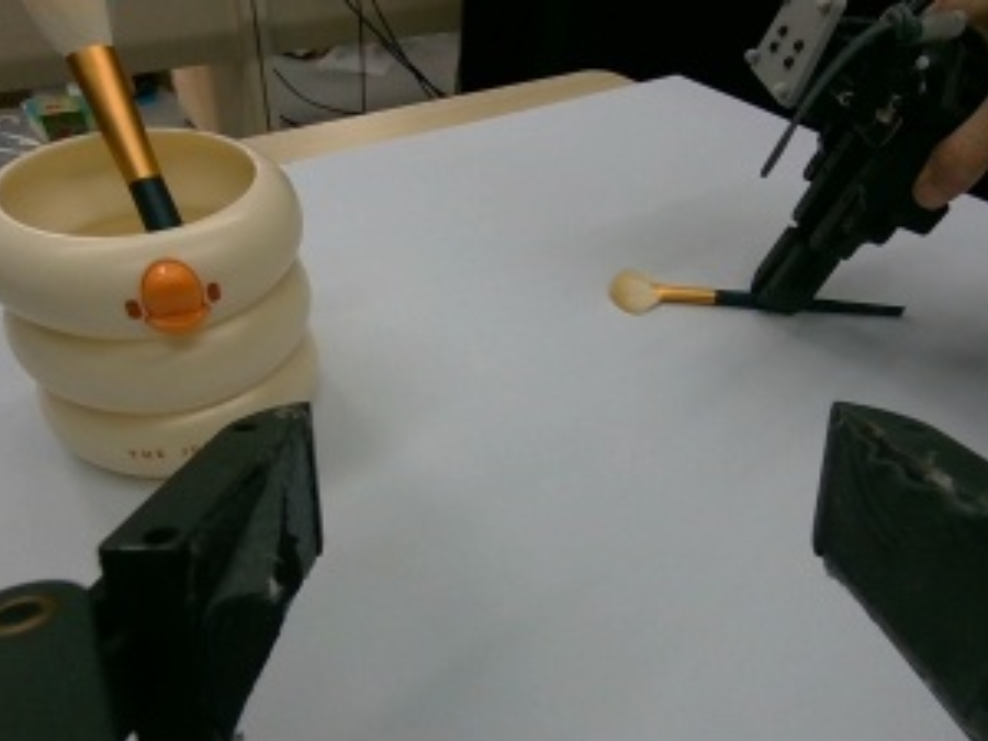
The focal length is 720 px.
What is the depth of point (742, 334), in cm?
36.9
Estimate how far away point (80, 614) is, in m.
0.063
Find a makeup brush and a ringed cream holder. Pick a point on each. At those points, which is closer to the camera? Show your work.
Makeup brush: at (83, 41), depth ≈ 24.1 cm
Ringed cream holder: at (156, 321), depth ≈ 20.9 cm
Depths: 20.9 < 24.1
Closer: ringed cream holder
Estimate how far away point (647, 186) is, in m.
0.491
